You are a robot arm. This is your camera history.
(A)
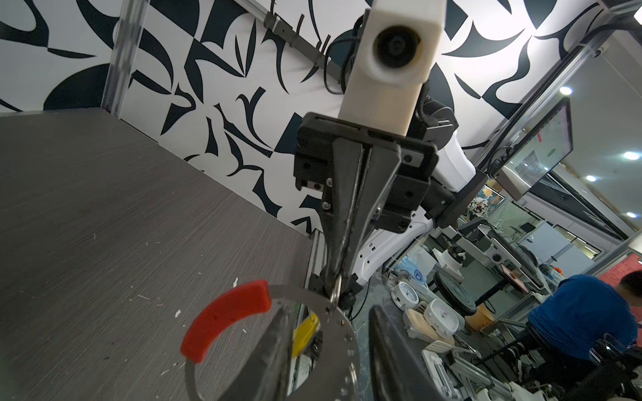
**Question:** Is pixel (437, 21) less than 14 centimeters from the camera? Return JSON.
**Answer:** {"result": true}

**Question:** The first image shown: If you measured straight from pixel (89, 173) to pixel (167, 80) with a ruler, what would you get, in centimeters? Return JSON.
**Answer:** {"result_cm": 33.4}

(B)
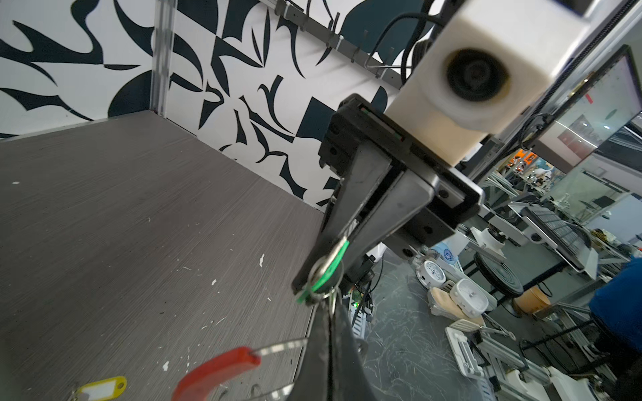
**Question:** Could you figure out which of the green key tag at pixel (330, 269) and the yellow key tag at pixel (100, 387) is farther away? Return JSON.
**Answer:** {"result": "yellow key tag"}

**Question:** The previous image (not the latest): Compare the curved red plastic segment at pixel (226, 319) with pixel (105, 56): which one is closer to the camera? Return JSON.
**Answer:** {"result": "curved red plastic segment at pixel (226, 319)"}

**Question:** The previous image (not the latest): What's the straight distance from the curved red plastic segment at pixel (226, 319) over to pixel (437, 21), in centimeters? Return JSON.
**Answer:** {"result_cm": 17.2}

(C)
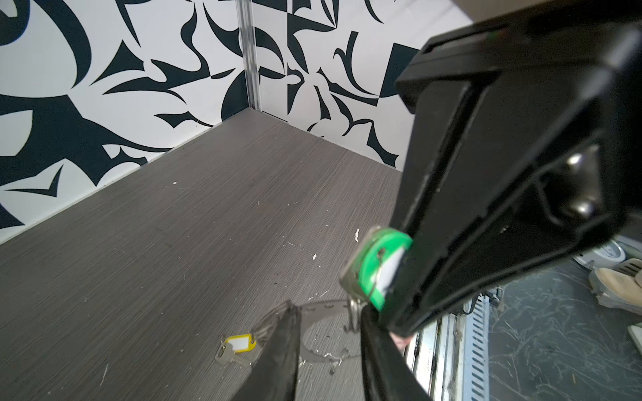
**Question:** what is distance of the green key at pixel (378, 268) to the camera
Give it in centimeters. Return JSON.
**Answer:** {"result_cm": 7.2}

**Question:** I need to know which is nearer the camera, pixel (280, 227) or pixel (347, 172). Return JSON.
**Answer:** {"result": "pixel (280, 227)"}

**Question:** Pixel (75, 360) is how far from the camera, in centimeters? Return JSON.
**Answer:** {"result_cm": 31.4}

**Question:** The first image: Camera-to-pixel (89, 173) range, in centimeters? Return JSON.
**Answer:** {"result_cm": 46.4}

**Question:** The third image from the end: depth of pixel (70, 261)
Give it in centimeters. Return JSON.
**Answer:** {"result_cm": 33.7}

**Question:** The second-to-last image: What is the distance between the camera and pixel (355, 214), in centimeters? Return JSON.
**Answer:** {"result_cm": 11.0}

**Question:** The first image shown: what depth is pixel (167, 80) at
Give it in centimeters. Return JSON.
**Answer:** {"result_cm": 65.9}

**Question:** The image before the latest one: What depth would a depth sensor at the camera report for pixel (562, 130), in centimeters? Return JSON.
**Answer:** {"result_cm": 50.4}

